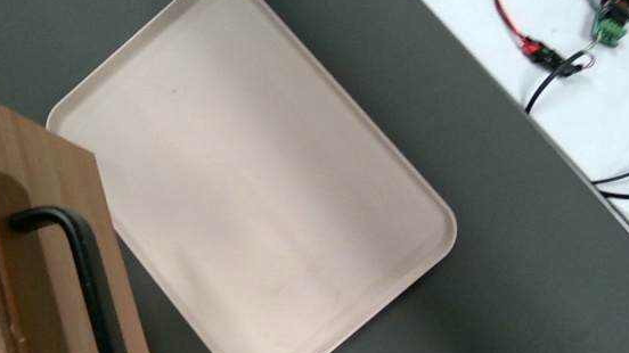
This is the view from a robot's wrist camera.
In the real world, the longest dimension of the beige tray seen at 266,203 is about 38.8 cm.
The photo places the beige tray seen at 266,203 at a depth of 45.3 cm.
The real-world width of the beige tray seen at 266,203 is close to 27.6 cm.
